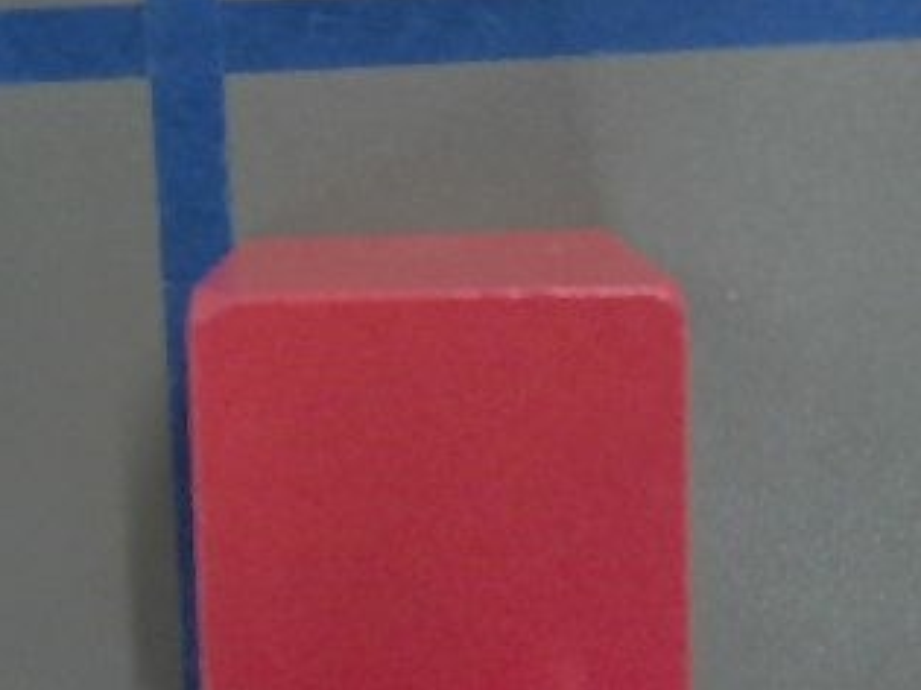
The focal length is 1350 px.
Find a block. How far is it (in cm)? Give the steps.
Location: (440, 419)
Opposite edges: (193, 503), (681, 489)
Size in the image = sqrt((681 - 193)^2 + (503 - 489)^2) = 488 px
Real size: about 5.0 cm
Depth = focal length * real size / size in the image = 1350 * 5.0 / 488 = 13.8 cm
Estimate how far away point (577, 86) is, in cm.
18.2
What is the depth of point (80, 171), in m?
0.184
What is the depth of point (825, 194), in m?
0.183
